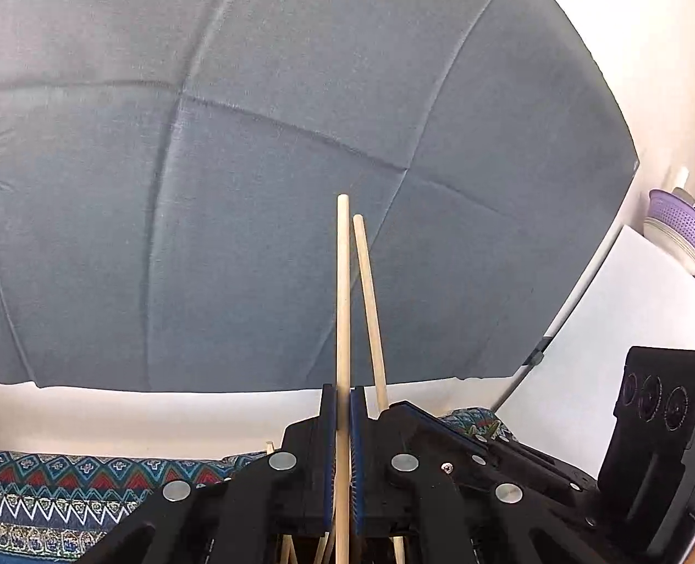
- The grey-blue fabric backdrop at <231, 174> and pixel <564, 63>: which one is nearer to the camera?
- It's the grey-blue fabric backdrop at <231, 174>.
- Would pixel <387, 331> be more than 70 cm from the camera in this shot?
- Nope.
